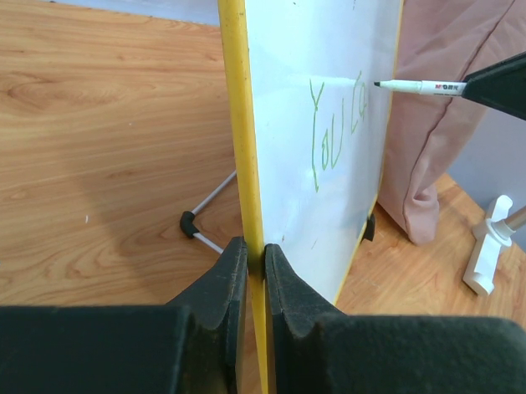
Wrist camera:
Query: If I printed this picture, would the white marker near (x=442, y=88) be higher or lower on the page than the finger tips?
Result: higher
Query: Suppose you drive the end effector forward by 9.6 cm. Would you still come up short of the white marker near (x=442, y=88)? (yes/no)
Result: yes
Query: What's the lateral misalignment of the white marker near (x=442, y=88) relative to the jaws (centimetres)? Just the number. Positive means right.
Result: 13.1
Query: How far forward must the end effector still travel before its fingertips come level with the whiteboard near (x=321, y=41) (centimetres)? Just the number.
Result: 7.4
